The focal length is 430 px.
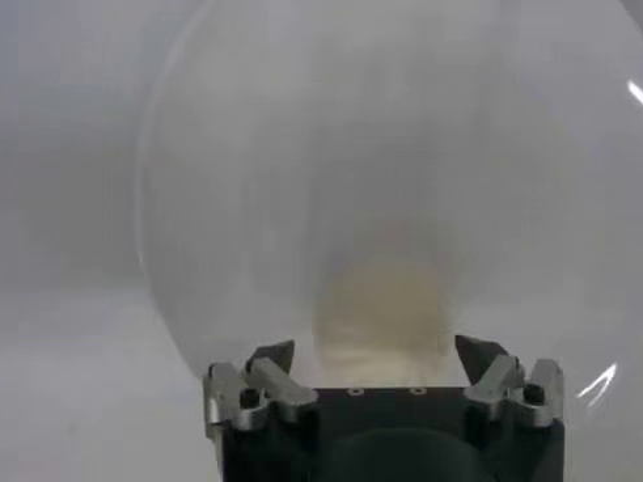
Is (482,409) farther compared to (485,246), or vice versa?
(485,246)

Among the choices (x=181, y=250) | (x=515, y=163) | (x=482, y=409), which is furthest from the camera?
(x=515, y=163)

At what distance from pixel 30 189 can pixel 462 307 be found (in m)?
0.243

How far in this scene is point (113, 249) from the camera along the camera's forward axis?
0.780ft

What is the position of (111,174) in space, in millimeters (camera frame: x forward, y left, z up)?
(235, 109, 34)

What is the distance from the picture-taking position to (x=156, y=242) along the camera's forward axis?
22.6cm

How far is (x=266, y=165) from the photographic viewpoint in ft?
0.763

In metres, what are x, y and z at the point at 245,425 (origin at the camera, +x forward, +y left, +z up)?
(0.144, 0.025, -0.061)

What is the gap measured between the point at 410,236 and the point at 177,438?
17.5 cm

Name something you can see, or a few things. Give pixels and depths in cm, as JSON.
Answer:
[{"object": "flat white round plate", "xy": [237, 170], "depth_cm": 23.0}, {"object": "small cream-white baozi", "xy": [383, 312], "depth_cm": 24.7}]

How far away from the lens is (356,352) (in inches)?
9.69

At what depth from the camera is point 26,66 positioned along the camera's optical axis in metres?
0.228

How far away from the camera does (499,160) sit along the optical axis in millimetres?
250

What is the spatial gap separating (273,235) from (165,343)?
0.279 ft

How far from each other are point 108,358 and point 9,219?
87 millimetres

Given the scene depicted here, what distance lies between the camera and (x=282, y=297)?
0.788 feet

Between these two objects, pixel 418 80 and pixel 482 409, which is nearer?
pixel 482 409

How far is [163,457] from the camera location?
24.8cm
